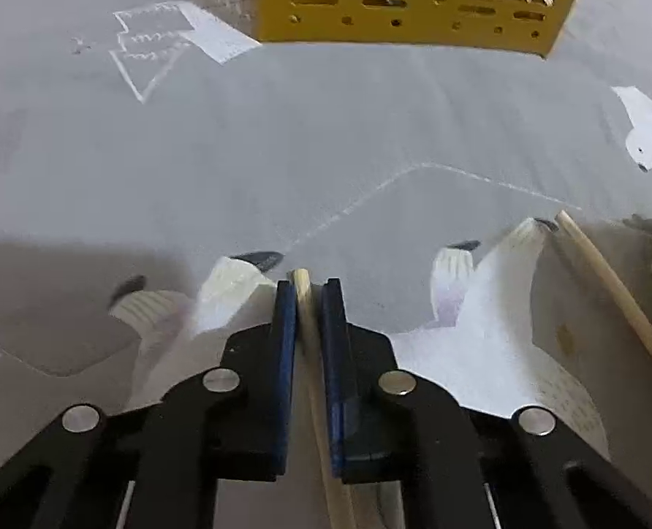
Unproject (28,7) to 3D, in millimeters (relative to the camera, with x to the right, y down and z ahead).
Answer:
(-160, -129, 172)

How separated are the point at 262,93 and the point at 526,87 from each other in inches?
4.72

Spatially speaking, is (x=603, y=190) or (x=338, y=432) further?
(x=603, y=190)

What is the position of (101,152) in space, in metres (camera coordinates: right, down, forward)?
(-0.081, -0.038, 0.145)

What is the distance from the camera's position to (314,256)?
139 mm

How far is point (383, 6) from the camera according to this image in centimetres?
16.7

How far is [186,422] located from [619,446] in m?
0.136

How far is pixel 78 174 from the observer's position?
14.0 centimetres

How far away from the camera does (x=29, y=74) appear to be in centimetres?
15.5

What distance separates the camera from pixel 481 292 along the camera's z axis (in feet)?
0.454

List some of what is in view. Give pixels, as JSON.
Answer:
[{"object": "chopstick", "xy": [333, 486]}]

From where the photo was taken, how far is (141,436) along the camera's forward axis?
0.222ft

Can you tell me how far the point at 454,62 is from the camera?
18.3 centimetres

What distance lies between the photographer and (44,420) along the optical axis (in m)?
0.108

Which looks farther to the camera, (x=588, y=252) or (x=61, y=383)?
(x=588, y=252)

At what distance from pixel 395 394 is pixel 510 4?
18.2 centimetres

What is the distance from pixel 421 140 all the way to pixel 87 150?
4.89 inches

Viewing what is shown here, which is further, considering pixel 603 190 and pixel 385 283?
pixel 603 190
